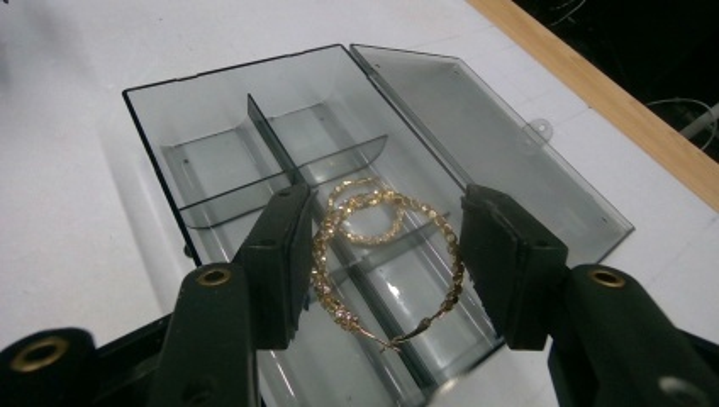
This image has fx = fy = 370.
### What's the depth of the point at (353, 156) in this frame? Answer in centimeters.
21.1 centimeters

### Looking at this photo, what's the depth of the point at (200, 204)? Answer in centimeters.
17.0 centimeters

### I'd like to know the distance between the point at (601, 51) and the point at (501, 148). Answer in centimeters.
167.5 centimeters

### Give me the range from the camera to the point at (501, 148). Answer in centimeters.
26.3 centimeters

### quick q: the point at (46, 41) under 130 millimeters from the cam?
no

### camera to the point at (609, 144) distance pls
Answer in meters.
0.287 meters

